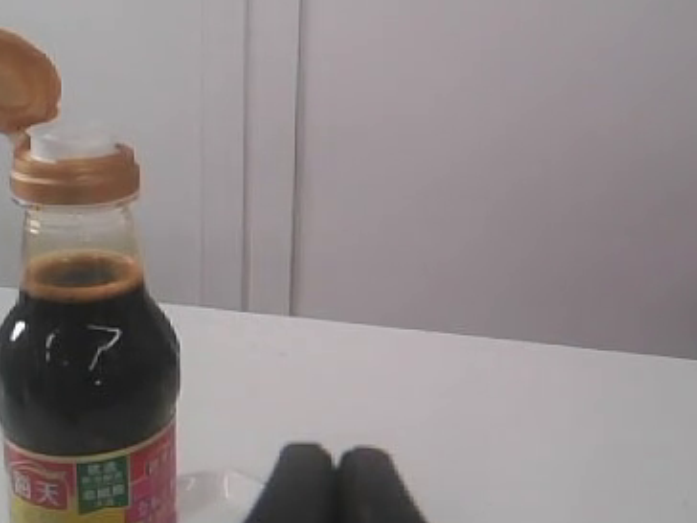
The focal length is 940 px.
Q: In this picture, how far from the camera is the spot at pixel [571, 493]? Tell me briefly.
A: Roughly 56 centimeters.
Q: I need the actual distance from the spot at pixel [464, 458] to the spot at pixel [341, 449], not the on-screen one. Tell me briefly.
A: The distance is about 8 centimeters.
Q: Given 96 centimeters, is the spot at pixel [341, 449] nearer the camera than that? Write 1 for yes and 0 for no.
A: 1
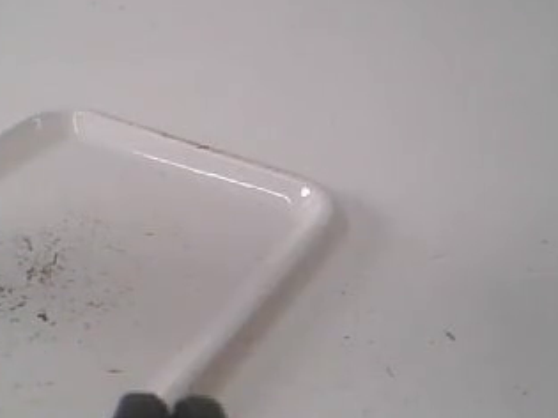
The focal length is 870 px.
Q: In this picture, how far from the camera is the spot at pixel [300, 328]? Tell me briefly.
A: Roughly 37 centimeters.
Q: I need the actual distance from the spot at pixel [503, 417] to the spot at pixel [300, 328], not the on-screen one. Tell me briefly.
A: The distance is about 9 centimeters.
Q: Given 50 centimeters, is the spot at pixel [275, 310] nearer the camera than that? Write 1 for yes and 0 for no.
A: 1
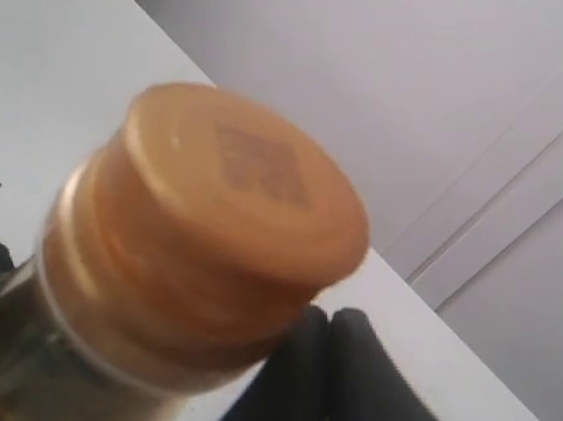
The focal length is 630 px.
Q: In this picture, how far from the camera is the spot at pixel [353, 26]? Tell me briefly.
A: Roughly 96 centimeters.
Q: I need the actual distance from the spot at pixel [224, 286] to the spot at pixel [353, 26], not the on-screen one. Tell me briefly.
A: The distance is about 94 centimeters.
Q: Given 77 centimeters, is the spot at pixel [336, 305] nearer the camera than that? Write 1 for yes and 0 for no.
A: 1
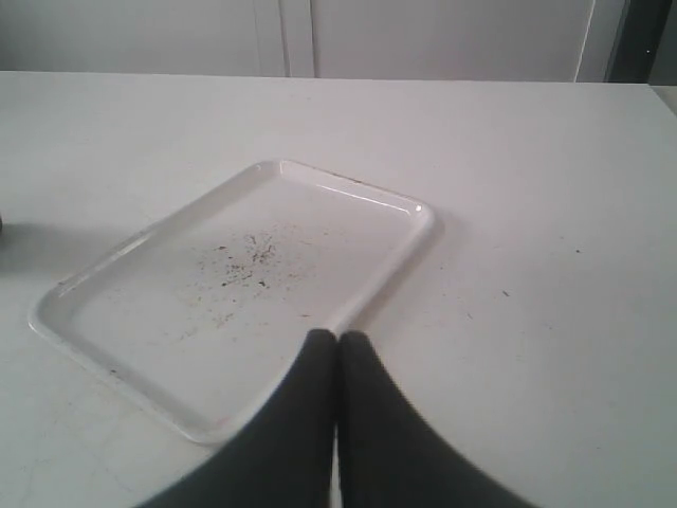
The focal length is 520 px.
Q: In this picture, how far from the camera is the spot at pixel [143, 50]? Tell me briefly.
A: Roughly 119 centimeters.
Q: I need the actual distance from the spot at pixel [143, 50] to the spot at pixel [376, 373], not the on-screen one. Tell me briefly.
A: The distance is about 126 centimeters.
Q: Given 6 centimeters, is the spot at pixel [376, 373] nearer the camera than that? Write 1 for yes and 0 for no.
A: 0
